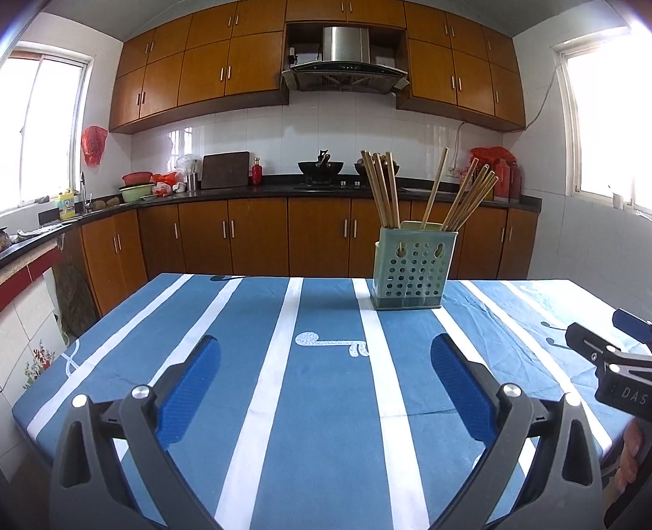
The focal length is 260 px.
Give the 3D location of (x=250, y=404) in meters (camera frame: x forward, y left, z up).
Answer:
(0.234, 0.080, -0.148)

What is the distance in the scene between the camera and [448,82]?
141.6cm

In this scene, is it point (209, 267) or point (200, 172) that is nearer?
point (209, 267)

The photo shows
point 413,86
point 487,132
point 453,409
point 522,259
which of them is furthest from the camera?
point 487,132

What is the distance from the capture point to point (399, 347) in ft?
1.11

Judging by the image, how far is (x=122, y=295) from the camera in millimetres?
1371

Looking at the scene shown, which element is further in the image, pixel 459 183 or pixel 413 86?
pixel 459 183

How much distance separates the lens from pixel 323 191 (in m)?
1.51

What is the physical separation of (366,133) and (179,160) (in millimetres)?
1651

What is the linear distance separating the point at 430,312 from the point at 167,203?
1760 mm

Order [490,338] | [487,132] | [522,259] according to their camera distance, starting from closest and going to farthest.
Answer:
[490,338], [522,259], [487,132]

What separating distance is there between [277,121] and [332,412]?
2.17 metres

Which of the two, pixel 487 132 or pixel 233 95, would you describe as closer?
pixel 233 95

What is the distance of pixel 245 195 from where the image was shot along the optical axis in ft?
4.96

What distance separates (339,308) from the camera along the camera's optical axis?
1.469ft

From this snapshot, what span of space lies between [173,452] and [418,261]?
0.43m

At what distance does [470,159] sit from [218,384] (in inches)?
98.15

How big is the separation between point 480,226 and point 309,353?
1.73m

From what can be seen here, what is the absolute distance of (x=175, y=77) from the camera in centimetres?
135.9

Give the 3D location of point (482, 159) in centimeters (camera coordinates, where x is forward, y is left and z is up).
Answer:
(179.7, -137.0, 92.4)

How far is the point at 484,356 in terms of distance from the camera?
0.989 feet

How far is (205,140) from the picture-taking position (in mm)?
1910

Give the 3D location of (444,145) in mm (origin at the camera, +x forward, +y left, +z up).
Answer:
(1932, -1060, 1068)
